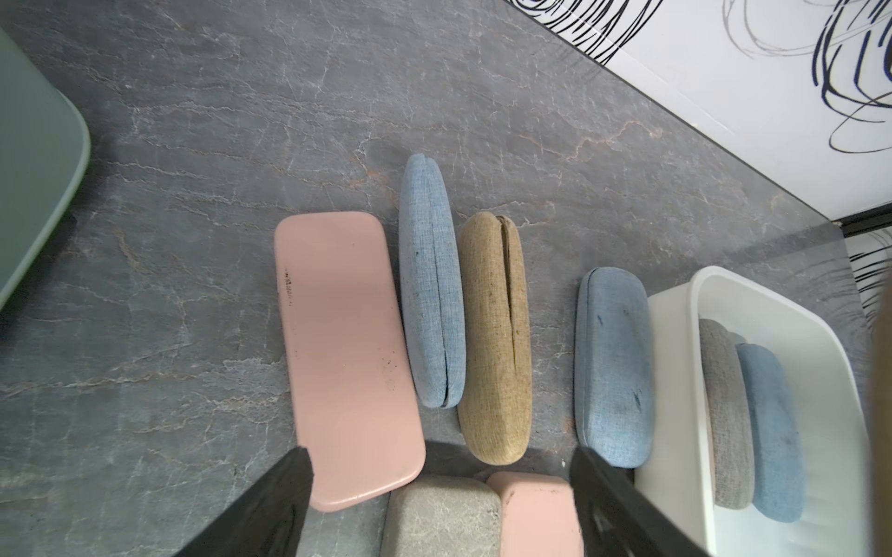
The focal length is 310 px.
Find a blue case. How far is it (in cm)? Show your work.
Position in the image: (614, 346)
Edges: (574, 367), (651, 367)
Apparent size = 651 - 574 = 77 px
Actual size ~ 6.6 cm
Depth = focal length * actual size / apparent size = 310 * 6.6 / 77 = 26.6 cm
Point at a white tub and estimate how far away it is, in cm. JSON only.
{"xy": [754, 312], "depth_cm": 32.5}
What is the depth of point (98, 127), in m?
0.194
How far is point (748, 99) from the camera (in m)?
0.465
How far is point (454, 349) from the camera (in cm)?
18.0
